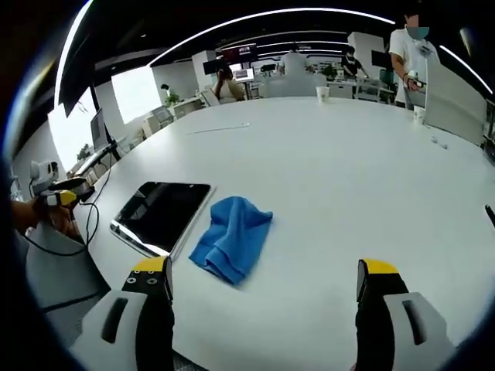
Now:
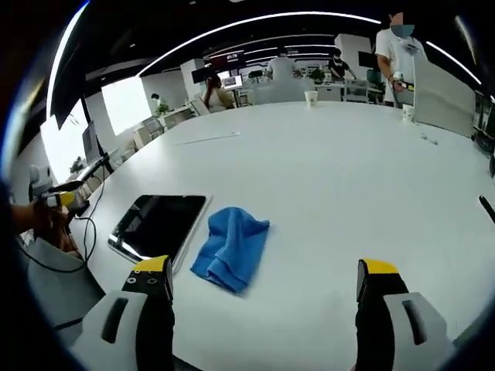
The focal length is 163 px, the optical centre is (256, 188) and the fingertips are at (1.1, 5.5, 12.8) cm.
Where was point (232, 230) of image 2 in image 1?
[233, 220]
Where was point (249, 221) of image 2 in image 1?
[252, 212]
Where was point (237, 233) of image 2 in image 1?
[239, 223]
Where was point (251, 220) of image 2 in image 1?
[255, 211]
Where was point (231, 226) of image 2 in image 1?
[233, 216]
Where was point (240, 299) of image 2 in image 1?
[238, 291]
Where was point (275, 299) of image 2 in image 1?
[274, 294]
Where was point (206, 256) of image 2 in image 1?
[206, 244]
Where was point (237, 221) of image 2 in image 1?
[240, 211]
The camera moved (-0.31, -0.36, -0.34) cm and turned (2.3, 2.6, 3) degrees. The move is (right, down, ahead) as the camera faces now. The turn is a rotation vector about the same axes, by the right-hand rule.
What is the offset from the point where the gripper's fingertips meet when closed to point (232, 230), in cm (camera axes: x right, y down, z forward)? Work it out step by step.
Match in image 1: (233, 220)
Lens distortion: small
With the camera's turn undone = (233, 220) rotated by (-2.3, -2.6, -3) degrees = (227, 228)
Disparity in x = 227 - 232 = -5 px, too small to triangulate
Estimated depth ~ 19.2 cm
Right of the camera ~ -2.9 cm
Down from the camera ~ 5.2 cm
From the fingertips = (right, down, depth) - fingertips = (-2.9, 5.2, 19.2) - (1.1, 5.5, 12.8) = (-4.0, -0.3, 6.4) cm
Between the fingers? no
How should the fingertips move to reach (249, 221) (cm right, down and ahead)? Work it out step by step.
Match in image 1: (252, 212)
Lens distortion: small
With the camera's turn undone = (252, 212) rotated by (-2.3, -2.6, -3) degrees = (246, 219)
Disparity in x = 246 - 249 = -3 px, too small to triangulate
Estimated depth ~ 20.6 cm
Right of the camera = (x - centre x) * depth / focal length = (249 - 256) * 20.6 / 163 = -0.9 cm
Down from the camera = (y - centre y) * depth / focal length = (221 - 188) * 20.6 / 163 = 4.2 cm
From the fingertips = (right, down, depth) - fingertips = (-0.9, 4.2, 20.6) - (1.1, 5.5, 12.8) = (-2.0, -1.3, 7.8) cm
Between the fingers? no
